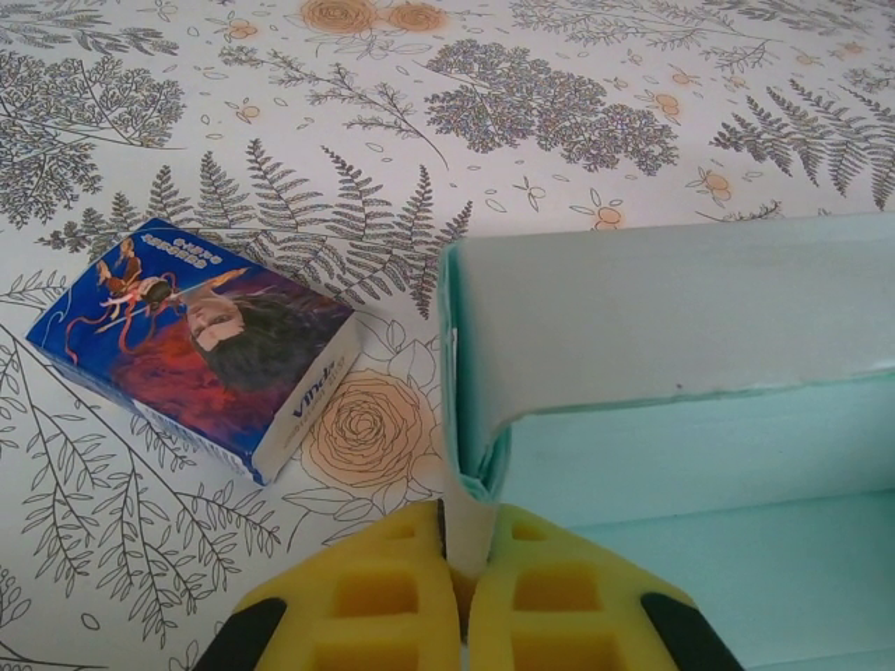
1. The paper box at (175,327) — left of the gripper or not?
Yes.
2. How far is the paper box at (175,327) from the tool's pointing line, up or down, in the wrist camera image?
Up 0.9 cm.
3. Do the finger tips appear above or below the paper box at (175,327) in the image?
Below.
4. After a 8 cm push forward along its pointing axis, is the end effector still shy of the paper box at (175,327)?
No.
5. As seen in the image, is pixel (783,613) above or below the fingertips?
Below.
